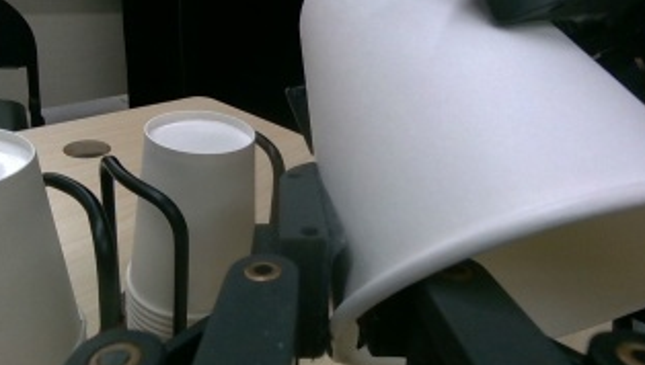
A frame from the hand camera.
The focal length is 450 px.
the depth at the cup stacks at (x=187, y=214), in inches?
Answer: 8.1
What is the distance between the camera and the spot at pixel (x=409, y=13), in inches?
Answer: 3.7
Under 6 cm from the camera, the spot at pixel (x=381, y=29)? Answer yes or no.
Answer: No
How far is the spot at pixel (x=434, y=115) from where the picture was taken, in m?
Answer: 0.079
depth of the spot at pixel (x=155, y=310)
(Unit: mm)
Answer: 226
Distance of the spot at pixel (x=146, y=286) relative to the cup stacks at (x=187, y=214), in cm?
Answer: 5.2
